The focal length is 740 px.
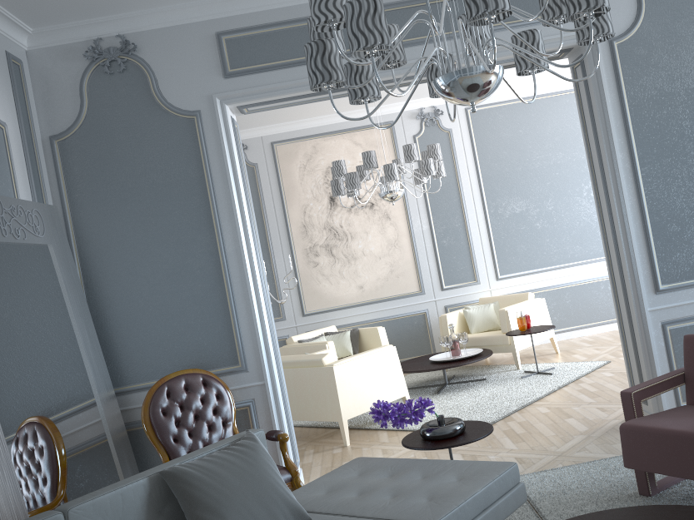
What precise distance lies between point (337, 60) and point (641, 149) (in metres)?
2.40

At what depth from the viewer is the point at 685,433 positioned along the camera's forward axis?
2.77 m

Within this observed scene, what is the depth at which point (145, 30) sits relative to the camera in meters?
4.03

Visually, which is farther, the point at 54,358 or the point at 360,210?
the point at 360,210

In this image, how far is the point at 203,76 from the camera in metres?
4.04

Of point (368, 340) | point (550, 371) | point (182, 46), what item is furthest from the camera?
point (368, 340)

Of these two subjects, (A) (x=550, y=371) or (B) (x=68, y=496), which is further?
(A) (x=550, y=371)

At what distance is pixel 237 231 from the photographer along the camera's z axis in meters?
4.04

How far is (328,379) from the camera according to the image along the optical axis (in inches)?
200

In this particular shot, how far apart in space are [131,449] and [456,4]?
117 inches

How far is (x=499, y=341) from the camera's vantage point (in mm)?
6574

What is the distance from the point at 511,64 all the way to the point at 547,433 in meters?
2.20

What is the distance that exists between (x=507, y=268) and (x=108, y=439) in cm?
496

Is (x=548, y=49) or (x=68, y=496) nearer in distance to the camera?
(x=68, y=496)

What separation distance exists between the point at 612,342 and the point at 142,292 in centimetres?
475

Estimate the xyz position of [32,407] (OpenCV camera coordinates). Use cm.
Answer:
(-127, 60, 304)

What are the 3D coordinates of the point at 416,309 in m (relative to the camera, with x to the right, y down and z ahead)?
(0.73, 0.51, 7.68)

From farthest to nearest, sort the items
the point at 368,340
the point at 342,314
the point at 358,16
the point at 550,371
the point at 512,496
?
the point at 342,314 > the point at 368,340 > the point at 550,371 > the point at 512,496 > the point at 358,16

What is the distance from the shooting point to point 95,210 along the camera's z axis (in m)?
4.04

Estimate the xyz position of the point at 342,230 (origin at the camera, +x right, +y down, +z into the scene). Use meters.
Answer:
(-0.05, -0.31, 7.68)

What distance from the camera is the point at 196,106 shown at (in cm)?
404

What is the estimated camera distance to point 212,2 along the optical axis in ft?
13.1

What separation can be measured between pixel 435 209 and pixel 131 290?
4.26 m
